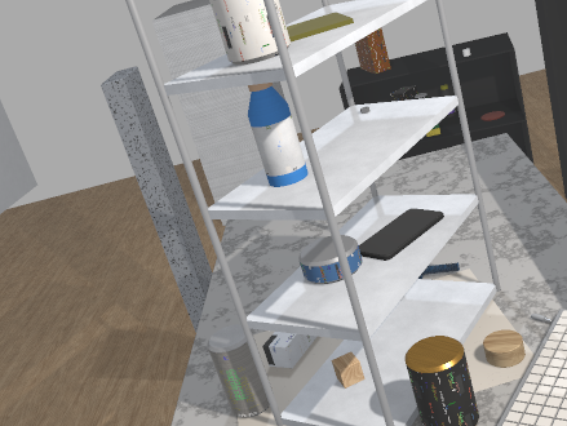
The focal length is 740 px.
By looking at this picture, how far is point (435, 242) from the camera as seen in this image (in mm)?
1030

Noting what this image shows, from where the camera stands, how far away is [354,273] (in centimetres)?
101.6

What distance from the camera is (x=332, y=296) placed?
3.198 ft

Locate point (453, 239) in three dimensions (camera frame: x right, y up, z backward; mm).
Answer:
(327, -51, -1406)

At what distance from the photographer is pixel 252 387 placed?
106.5 centimetres

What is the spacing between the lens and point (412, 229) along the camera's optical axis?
1071mm

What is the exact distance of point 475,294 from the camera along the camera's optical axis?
1.181 meters

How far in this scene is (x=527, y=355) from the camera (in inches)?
40.24

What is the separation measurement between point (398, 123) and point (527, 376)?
1.259 feet

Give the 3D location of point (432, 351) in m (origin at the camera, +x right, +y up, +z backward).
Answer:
(0.183, -0.171, -0.909)

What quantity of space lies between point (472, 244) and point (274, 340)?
433 millimetres

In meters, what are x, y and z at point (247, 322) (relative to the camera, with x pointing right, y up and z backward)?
(-0.047, -0.143, -0.983)

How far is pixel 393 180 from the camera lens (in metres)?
1.780

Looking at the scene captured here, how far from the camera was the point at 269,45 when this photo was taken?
2.717 ft

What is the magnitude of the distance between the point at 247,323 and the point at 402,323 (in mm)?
300
